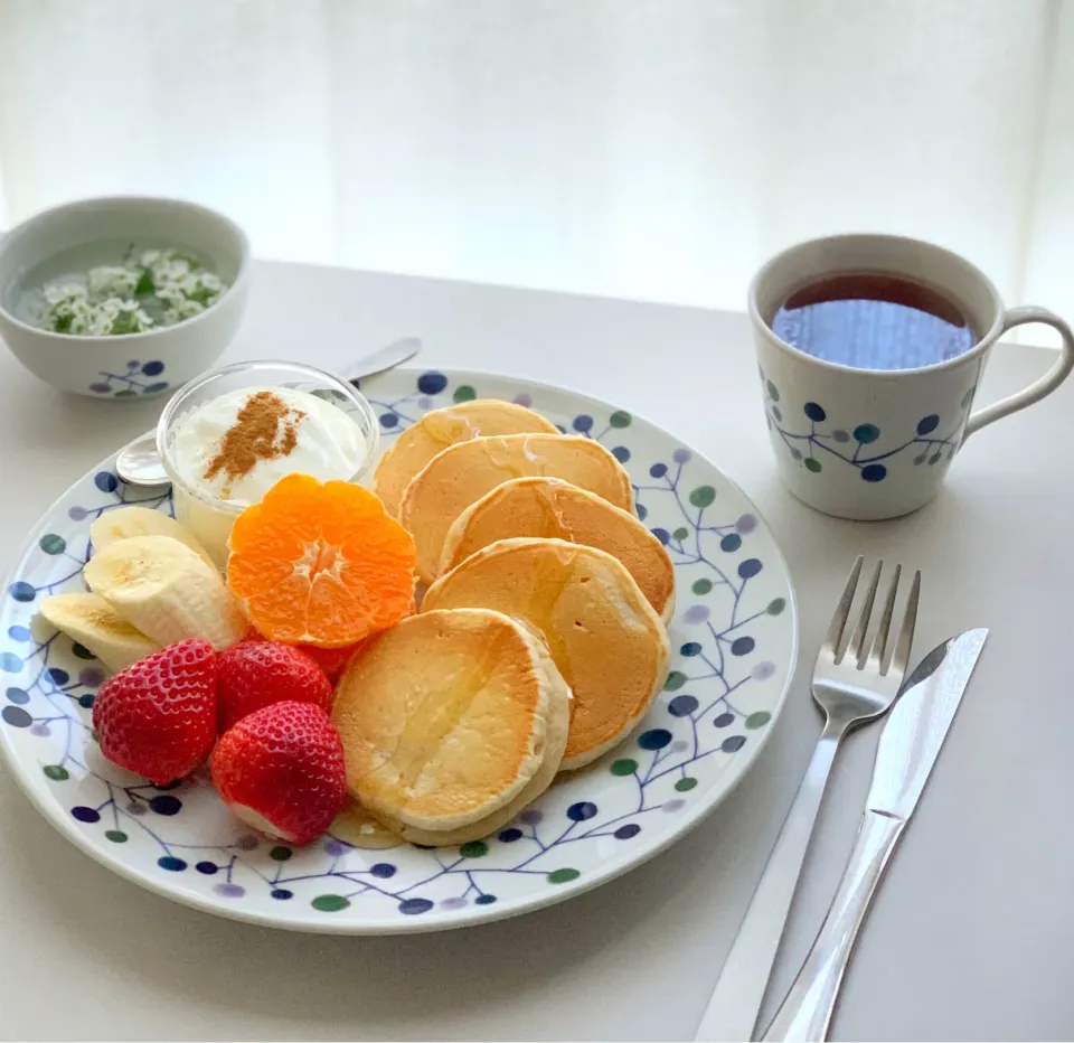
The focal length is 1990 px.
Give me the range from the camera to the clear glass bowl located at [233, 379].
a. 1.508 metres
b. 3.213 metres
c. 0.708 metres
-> c
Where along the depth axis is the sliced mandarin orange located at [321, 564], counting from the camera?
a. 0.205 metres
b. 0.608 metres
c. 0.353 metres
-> b
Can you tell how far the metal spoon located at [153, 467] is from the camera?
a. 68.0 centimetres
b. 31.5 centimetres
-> a
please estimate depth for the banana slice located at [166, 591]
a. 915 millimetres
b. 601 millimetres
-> b
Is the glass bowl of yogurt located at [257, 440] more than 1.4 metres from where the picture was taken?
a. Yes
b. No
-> b
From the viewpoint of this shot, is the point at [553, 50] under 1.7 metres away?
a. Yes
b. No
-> a
